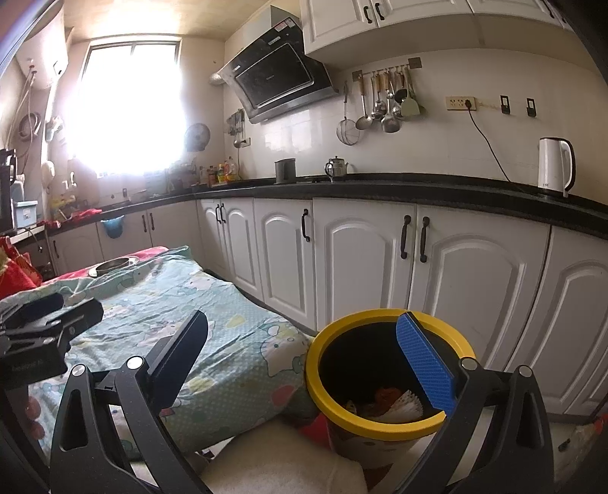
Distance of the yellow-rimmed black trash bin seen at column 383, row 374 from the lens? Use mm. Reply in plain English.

It's 425mm away.

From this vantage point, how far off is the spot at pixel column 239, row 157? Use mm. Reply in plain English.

2123mm from the camera.

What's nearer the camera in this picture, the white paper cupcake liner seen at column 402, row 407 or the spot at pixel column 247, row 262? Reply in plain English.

That's the white paper cupcake liner seen at column 402, row 407.

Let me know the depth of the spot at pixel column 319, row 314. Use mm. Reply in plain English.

Maybe 984mm.

